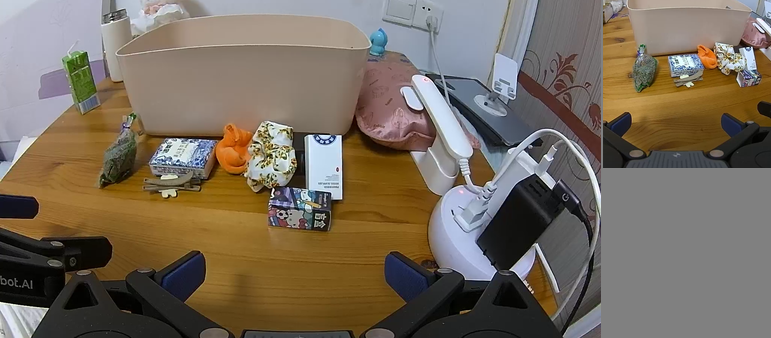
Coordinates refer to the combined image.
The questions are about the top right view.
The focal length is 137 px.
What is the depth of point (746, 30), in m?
0.343
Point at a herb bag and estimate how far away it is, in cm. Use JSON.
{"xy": [643, 71], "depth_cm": 23.4}
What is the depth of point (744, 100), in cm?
23.6
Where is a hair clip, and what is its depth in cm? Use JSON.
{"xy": [688, 81], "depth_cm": 25.6}
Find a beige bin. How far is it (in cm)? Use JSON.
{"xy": [687, 23], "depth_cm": 25.1}
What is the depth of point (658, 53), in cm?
29.8
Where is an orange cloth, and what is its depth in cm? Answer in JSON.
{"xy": [707, 56], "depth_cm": 30.1}
